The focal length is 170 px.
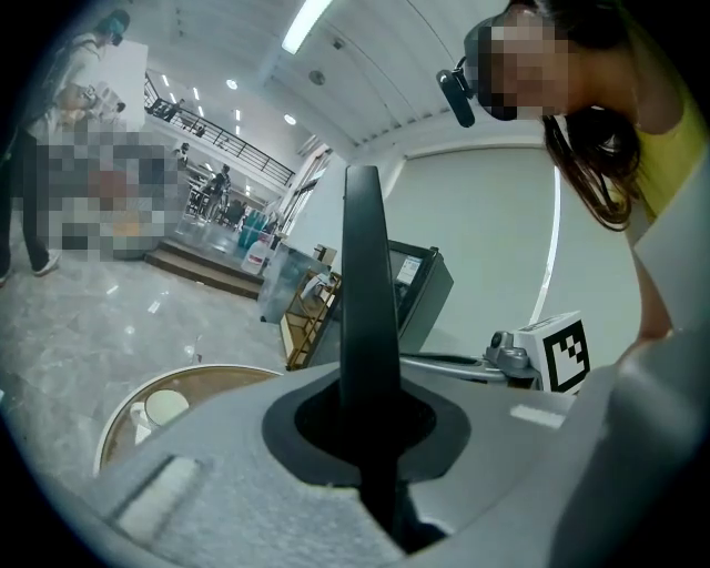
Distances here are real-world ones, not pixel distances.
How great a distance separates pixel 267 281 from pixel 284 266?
1.386 feet

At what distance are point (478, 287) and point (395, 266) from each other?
0.781 m

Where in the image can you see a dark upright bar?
[364, 287]

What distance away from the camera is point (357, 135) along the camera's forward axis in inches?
89.91

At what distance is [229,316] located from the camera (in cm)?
129.2

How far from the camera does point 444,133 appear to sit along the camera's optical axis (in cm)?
141.0

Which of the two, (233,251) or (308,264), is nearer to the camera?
(308,264)

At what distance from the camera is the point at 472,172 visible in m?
1.258

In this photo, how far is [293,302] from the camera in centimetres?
163.8

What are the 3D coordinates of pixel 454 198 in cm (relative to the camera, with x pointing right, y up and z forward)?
(90.2, 74.9, 133.8)

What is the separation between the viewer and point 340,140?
7.853 ft

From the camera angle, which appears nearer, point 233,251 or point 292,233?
point 233,251

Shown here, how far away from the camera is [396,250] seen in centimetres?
67.3

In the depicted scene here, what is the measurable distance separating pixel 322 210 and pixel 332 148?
1122 millimetres

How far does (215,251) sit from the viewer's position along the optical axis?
2.066 m

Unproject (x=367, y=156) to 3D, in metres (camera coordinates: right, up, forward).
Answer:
(0.177, 1.957, 2.342)

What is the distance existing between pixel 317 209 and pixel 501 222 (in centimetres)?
279.6

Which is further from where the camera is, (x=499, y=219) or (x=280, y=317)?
(x=280, y=317)
